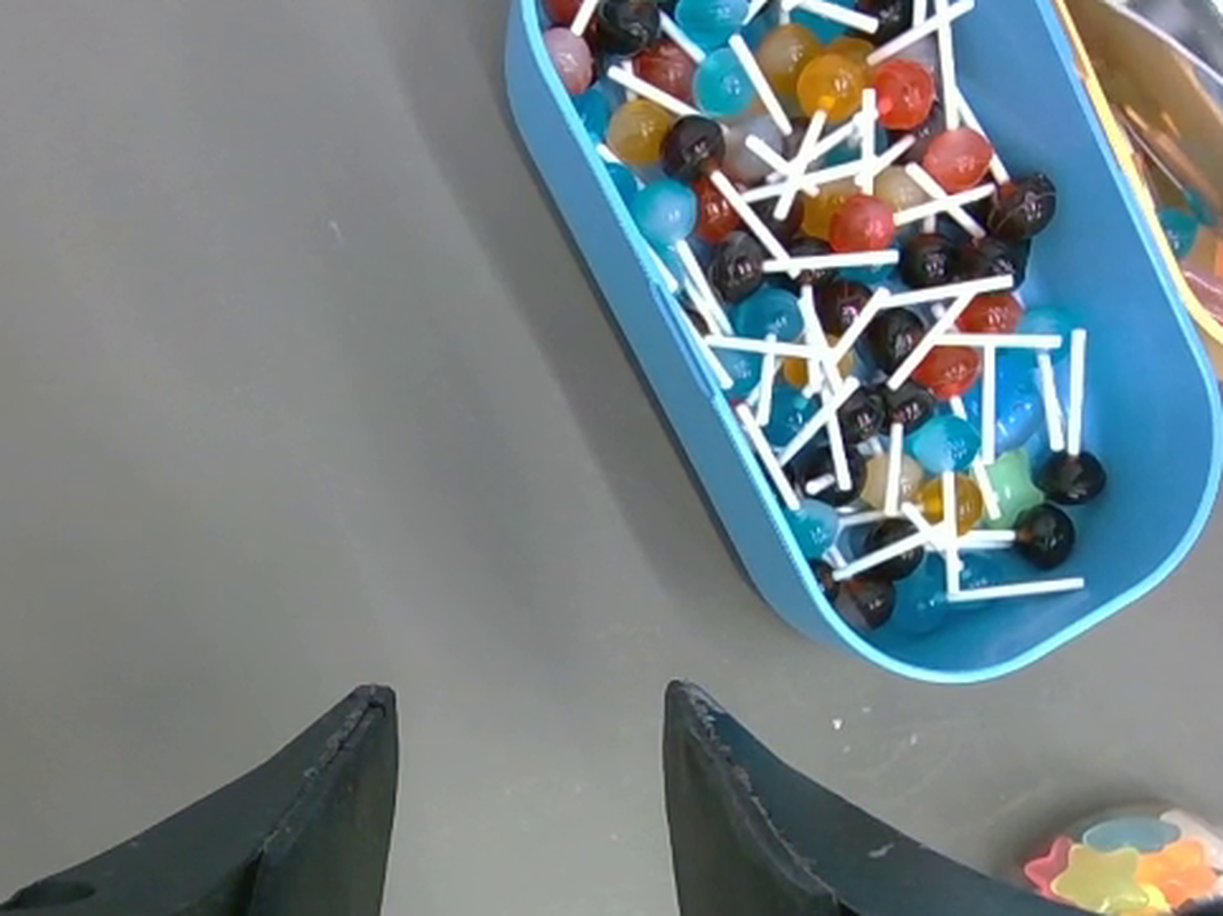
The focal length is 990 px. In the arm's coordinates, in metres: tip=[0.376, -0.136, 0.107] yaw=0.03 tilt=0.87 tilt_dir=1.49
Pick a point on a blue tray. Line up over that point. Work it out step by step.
Blue tray: pixel (1153, 430)
Spot straight below the gripper: (485, 659)
Error right in the image: about 0.151 m
Error up in the image: about 0.053 m
Image right, in the arm's axes = (cos(yaw), sin(yaw)) = (cos(0.03), sin(0.03)) = (1.000, 0.030)
Image up, in the arm's axes = (-sin(yaw), cos(yaw)) = (-0.030, 1.000)
Move = error right * image right + error up * image up = 0.151 * (1.000, 0.030) + 0.053 * (-0.030, 1.000) = (0.149, 0.058) m
Target = tip + move = (0.376, -0.136) + (0.149, 0.058) = (0.525, -0.078) m
Distance to move = sqrt(0.149^2 + 0.058^2) = 0.160 m
Already lined up (within 0.02 m)? 0.160 >= 0.02, so no
